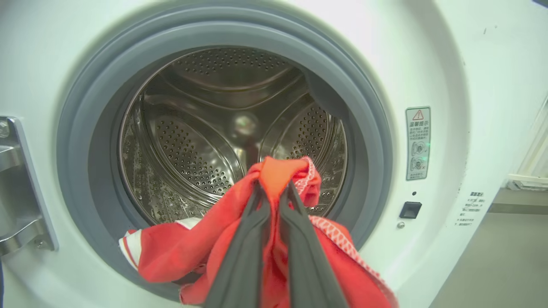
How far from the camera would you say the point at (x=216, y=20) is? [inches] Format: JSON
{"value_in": 6}
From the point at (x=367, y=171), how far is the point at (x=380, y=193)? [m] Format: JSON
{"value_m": 0.03}
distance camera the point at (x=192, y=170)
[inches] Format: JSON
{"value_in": 21}
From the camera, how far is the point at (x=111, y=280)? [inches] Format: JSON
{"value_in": 9}
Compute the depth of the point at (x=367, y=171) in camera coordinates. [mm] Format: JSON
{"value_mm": 220}
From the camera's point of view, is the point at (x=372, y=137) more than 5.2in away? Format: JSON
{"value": true}
